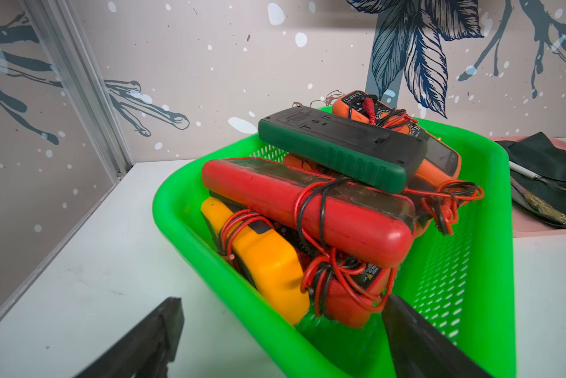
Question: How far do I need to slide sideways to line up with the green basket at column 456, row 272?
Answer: For the fingers to line up with the green basket, the hand should shift 127 mm right.

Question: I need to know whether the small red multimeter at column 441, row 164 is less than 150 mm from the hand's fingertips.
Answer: Nope

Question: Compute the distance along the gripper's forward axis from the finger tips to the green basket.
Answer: In the gripper's forward direction, the gap from the tips to the green basket measures 49 mm.

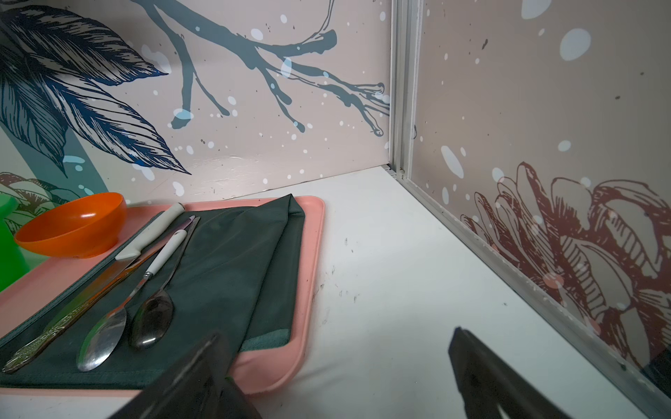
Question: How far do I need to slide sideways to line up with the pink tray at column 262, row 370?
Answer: For the fingers to line up with the pink tray, the hand should shift 64 mm left.

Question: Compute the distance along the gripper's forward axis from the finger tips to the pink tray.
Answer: In the gripper's forward direction, the gap from the tips to the pink tray measures 56 mm.

